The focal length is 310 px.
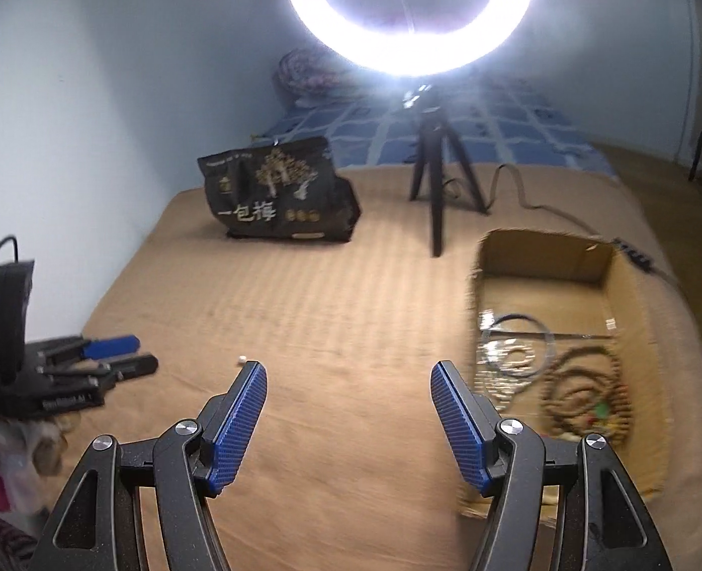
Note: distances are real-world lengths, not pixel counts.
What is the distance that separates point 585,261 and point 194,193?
2.464ft

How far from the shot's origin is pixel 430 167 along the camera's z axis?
337 millimetres

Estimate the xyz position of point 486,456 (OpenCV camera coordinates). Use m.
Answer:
(0.036, 0.046, 0.068)

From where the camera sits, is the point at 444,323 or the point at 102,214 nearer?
the point at 444,323

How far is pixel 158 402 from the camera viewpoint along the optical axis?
0.302m

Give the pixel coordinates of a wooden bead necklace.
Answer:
(587,394)

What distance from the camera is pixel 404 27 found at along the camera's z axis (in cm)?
23.4

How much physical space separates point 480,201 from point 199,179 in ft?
2.290

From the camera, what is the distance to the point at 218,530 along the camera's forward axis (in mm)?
197

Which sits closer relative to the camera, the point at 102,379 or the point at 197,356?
the point at 102,379

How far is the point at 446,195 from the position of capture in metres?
0.456

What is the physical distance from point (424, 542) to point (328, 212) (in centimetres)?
37.6

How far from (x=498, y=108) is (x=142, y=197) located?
99.6 cm

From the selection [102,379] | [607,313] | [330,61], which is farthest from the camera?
[330,61]

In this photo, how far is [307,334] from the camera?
0.330 meters

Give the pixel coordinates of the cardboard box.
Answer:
(627, 303)

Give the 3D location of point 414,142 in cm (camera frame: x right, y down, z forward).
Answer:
(14.4, -32.6, 64.4)

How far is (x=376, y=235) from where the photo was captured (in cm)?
42.3

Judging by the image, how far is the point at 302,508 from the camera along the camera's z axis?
20.7 centimetres
